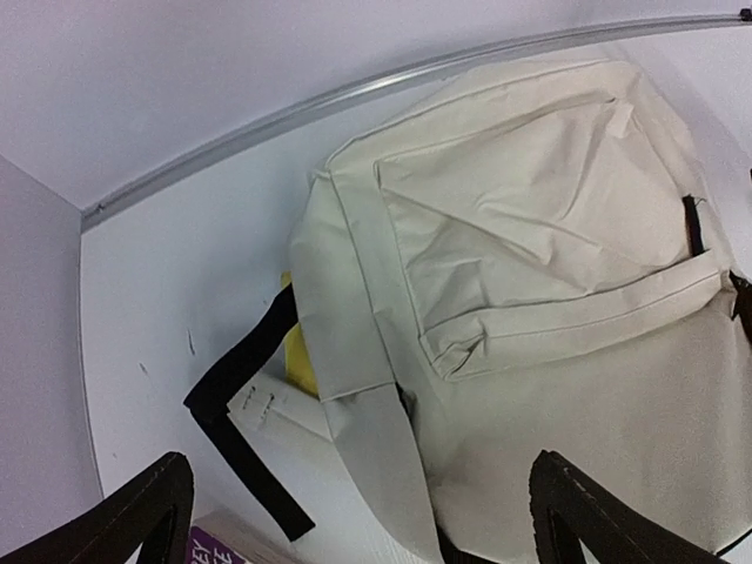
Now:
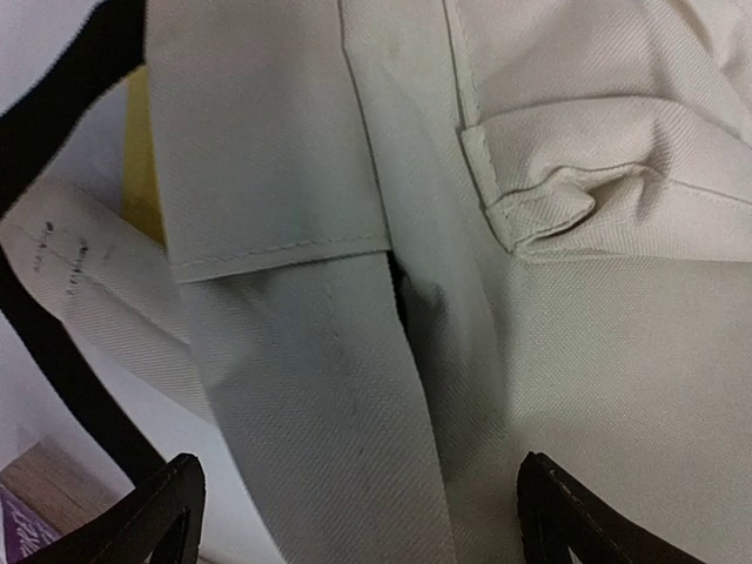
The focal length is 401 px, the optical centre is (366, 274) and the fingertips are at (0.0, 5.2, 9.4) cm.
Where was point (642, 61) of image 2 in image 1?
[478, 294]
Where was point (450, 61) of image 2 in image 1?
[412, 311]
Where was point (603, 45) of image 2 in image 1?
[463, 291]
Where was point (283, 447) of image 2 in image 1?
[365, 461]
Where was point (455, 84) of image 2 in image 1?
[415, 320]
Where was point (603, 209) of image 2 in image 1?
[472, 354]
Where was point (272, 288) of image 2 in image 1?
[356, 399]
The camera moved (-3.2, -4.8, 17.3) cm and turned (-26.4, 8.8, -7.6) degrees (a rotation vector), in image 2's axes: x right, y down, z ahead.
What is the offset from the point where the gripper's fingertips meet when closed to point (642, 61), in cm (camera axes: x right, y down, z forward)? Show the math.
In image 1: (478, 294)
Lens distortion: too large to triangulate
Estimated depth ≈ 8.0 cm
Right of the camera ≈ 7.5 cm
Down from the camera ≈ -5.8 cm
From the fingertips = (right, down, depth) - fingertips = (7.5, -5.8, 8.0) - (0.0, 5.2, 9.4) = (7.5, -11.0, -1.4) cm
If I closed now, would that point be between the fingertips? no
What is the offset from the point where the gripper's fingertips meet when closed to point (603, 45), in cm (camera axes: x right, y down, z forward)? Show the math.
In image 1: (463, 291)
Lens distortion: too large to triangulate
Estimated depth ≈ 8.2 cm
Right of the camera ≈ 6.3 cm
Down from the camera ≈ -6.1 cm
From the fingertips = (right, down, depth) - fingertips = (6.3, -6.1, 8.2) - (0.0, 5.2, 9.4) = (6.3, -11.3, -1.2) cm
If I closed now, would that point be between the fingertips? no
